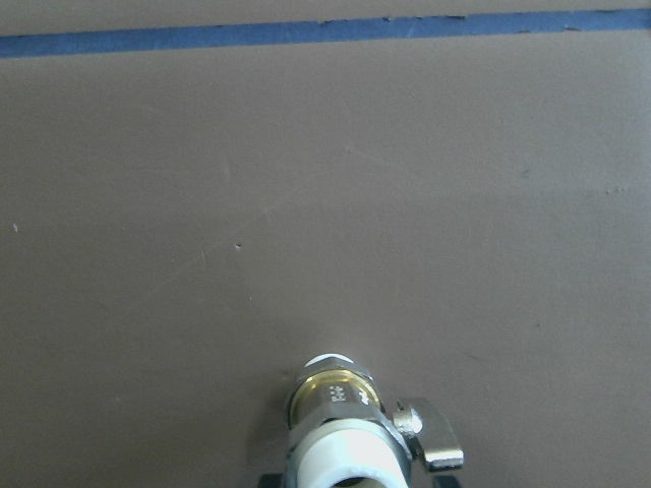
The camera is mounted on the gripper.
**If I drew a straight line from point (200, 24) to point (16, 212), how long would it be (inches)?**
~4.7 inches

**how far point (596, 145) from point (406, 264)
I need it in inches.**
~4.3 inches

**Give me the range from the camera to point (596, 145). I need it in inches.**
~9.0 inches

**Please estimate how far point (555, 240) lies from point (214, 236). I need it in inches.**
~6.4 inches

